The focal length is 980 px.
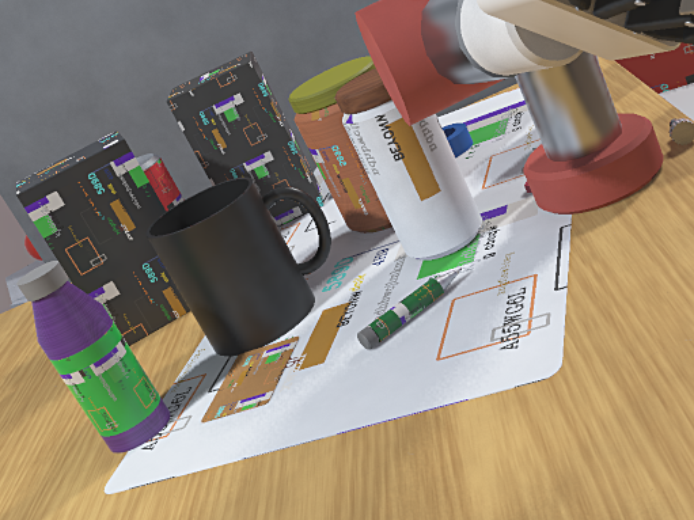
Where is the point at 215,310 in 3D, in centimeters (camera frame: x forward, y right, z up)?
(74.1, -9.8, -3.7)

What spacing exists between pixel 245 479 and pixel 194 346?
241 millimetres

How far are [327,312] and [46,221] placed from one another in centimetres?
26.1

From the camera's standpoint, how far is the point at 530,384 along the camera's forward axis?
537 millimetres

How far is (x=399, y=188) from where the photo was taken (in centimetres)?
72.1

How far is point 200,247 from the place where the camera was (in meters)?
0.719

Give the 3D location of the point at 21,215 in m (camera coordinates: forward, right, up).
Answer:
(1.358, -0.438, 0.060)

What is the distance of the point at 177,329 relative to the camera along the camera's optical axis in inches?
34.19

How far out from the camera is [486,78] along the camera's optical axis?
547mm

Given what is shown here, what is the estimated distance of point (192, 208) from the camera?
0.795 m

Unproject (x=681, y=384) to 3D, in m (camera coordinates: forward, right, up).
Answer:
(0.475, 0.164, -0.062)

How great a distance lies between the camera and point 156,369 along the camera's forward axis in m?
0.805

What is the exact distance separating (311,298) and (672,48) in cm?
38.6

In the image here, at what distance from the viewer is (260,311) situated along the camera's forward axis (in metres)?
0.740

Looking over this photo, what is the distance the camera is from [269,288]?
0.741 meters
